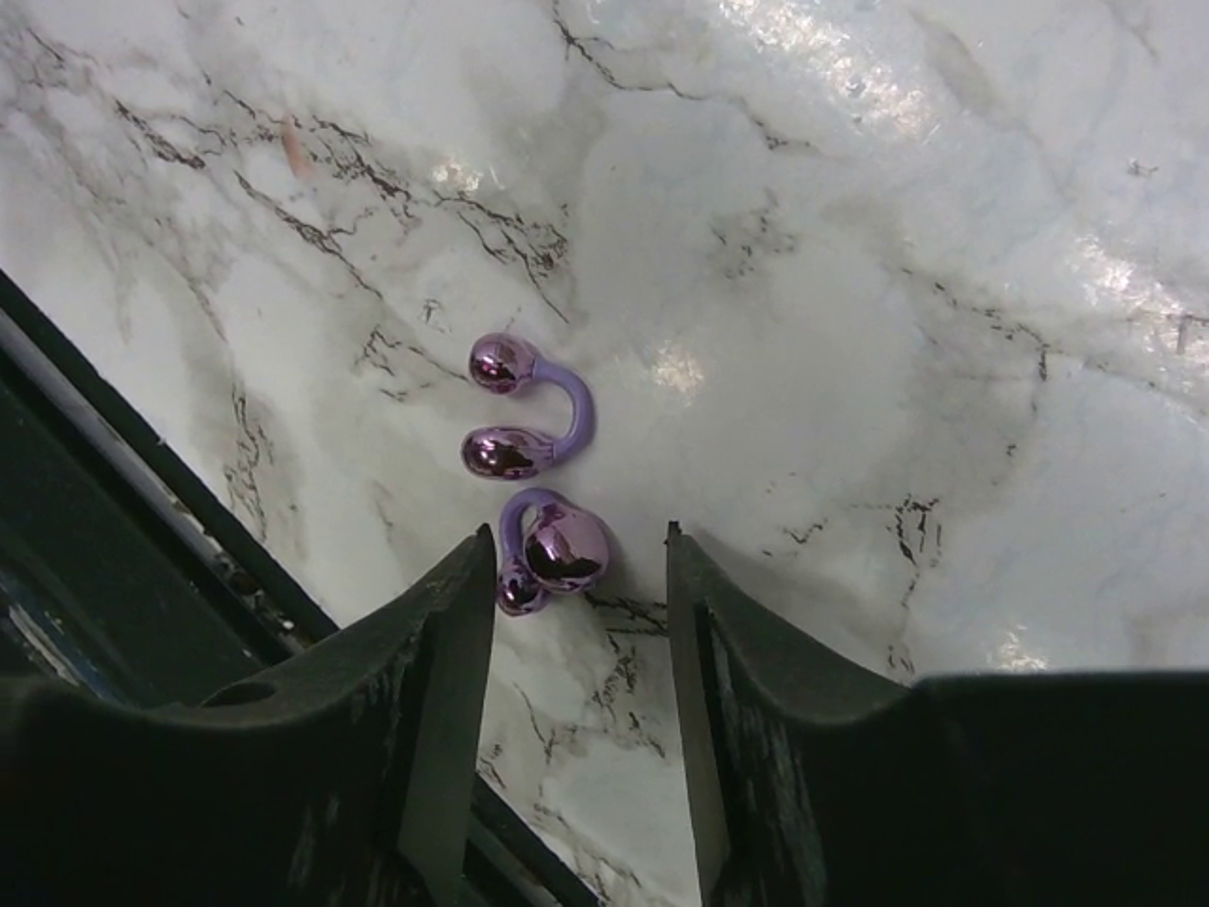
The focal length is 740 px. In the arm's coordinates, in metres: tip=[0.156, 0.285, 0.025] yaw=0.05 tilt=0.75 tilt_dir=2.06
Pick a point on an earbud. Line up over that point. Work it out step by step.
Earbud: pixel (560, 556)
Spot straight below the gripper: (583, 552)
Error right in the picture ≈ -0.004 m
Error up in the picture ≈ -0.001 m
Picture right, in the arm's axes = (cos(yaw), sin(yaw)) = (cos(0.05), sin(0.05)) = (0.999, 0.050)
Picture up, in the arm's axes = (-sin(yaw), cos(yaw)) = (-0.050, 0.999)
Move = error right × picture right + error up × picture up = -0.004 × (0.999, 0.050) + (-0.001) × (-0.050, 0.999) = (-0.004, -0.001) m
Target = tip + move = (0.156, 0.285) + (-0.004, -0.001) = (0.152, 0.284) m
Length of the move = √((-0.004)² + (-0.001)²) = 0.004 m
Lined up already (within 0.02 m)? 0.004 < 0.02, so yes
